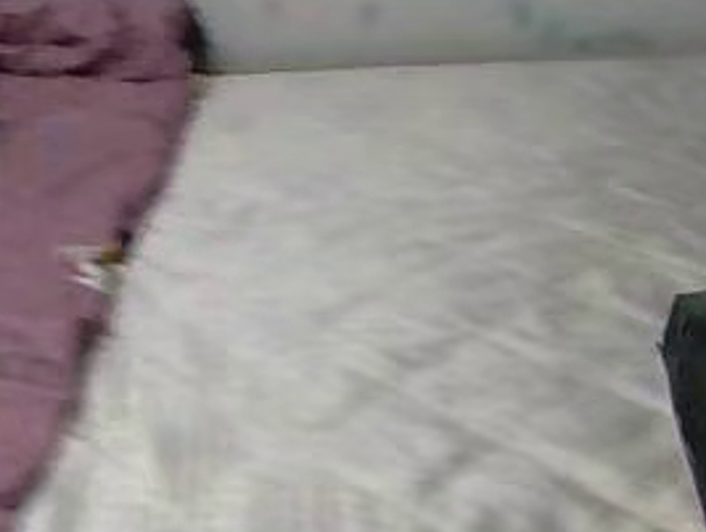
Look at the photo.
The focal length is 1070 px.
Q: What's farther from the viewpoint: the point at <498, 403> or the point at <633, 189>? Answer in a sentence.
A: Between the point at <633, 189> and the point at <498, 403>, the one that lies farther from the camera is the point at <633, 189>.
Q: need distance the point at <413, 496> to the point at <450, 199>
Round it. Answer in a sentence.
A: Taking depth into account, the point at <413, 496> and the point at <450, 199> are 40 cm apart.
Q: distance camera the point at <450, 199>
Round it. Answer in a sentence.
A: The point at <450, 199> has a depth from the camera of 103 cm.
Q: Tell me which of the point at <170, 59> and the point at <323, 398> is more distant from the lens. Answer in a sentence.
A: Given the point at <170, 59> and the point at <323, 398>, the farther one from the lens is the point at <170, 59>.
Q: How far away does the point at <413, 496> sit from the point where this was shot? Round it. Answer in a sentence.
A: From the viewpoint of this photo, the point at <413, 496> is 69 cm away.
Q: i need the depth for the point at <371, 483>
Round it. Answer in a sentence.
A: In this image, the depth of the point at <371, 483> is roughly 70 cm.
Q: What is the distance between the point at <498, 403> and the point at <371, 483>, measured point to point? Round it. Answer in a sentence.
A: The segment joining the point at <498, 403> and the point at <371, 483> has a length of 12 cm.
